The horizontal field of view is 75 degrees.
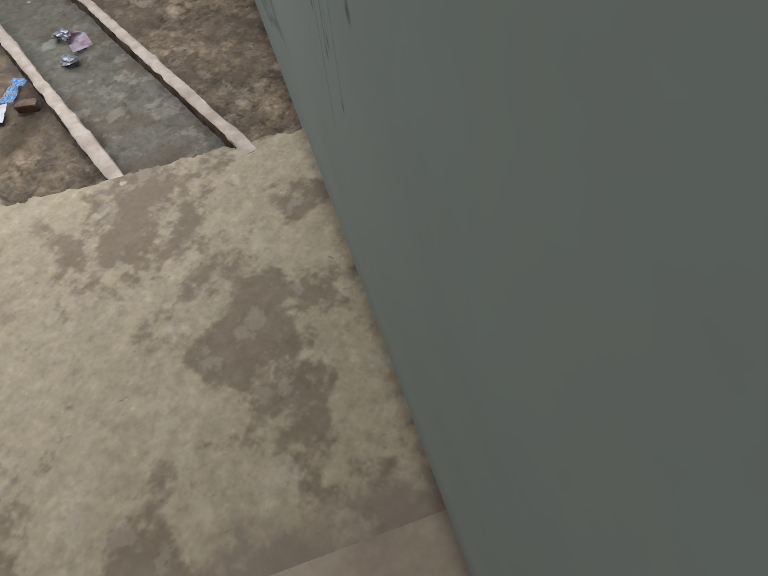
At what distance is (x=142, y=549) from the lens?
85.3 centimetres

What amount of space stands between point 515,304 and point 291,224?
104.0cm

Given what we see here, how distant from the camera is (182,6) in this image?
201.3 cm

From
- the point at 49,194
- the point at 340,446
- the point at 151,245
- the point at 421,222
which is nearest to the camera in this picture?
the point at 421,222

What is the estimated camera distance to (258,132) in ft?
5.003

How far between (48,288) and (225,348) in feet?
1.621

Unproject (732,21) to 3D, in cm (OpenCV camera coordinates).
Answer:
(7.5, -5.7, 10.6)

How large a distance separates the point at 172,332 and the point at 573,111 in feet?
3.539

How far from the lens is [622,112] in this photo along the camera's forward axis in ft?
0.483

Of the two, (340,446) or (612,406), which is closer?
(612,406)

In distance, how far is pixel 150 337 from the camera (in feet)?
3.579

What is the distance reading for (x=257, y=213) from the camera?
4.210 ft

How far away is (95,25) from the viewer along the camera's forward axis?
1973 mm

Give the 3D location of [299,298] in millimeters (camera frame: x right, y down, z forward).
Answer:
(-191, 24, 1127)

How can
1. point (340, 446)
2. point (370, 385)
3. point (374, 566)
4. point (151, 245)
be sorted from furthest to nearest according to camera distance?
point (151, 245) > point (370, 385) > point (340, 446) > point (374, 566)

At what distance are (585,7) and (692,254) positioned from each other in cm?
8.0

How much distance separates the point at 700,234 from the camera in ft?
0.434

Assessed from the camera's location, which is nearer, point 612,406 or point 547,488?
point 612,406

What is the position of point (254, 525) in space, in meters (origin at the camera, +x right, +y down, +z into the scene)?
(-0.225, 0.412, 0.863)

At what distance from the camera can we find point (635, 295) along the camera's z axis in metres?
0.167

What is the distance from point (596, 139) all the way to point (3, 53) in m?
2.460

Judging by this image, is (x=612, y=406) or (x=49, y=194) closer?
(x=612, y=406)

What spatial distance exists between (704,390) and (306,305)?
39.47 inches
